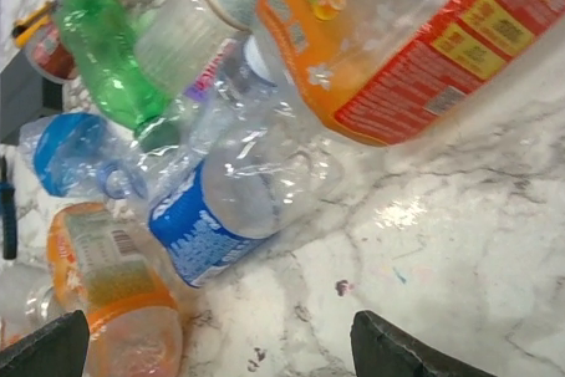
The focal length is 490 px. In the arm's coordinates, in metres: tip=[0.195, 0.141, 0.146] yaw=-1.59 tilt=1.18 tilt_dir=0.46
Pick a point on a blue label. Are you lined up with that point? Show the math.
Blue label: pixel (200, 246)
Where the gripper would land if lowered vertically: (430, 311)
Offset right in the image ~ -0.127 m
Offset up in the image ~ 0.041 m
Image right, in the arm's axes = (cos(yaw), sin(yaw)) = (cos(-1.59), sin(-1.59)) = (-0.019, -1.000)
Image up, in the arm's axes = (-sin(yaw), cos(yaw)) = (1.000, -0.019)
Move = offset right * image right + offset up * image up = -0.127 * (-0.019, -1.000) + 0.041 * (1.000, -0.019) = (0.043, 0.126) m
Goal = tip + move = (0.195, 0.141) + (0.043, 0.126) = (0.238, 0.267) m
Distance to move = sqrt(0.043**2 + 0.126**2) = 0.133 m
Lined up (within 0.02 m)? 0.133 >= 0.02, so no
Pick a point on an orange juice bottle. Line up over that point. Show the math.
Orange juice bottle: pixel (103, 278)
Where the gripper would land if lowered vertically: (430, 311)
Offset right in the image ~ -0.192 m
Offset up in the image ~ 0.024 m
Image right, in the arm's axes = (cos(yaw), sin(yaw)) = (cos(-1.59), sin(-1.59)) = (-0.019, -1.000)
Image up, in the arm's axes = (-sin(yaw), cos(yaw)) = (1.000, -0.019)
Move = offset right * image right + offset up * image up = -0.192 * (-0.019, -1.000) + 0.024 * (1.000, -0.019) = (0.028, 0.192) m
Goal = tip + move = (0.195, 0.141) + (0.028, 0.192) = (0.223, 0.333) m
Distance to move = sqrt(0.028**2 + 0.192**2) = 0.194 m
Lined up before moving (within 0.02 m)? 0.194 >= 0.02, so no
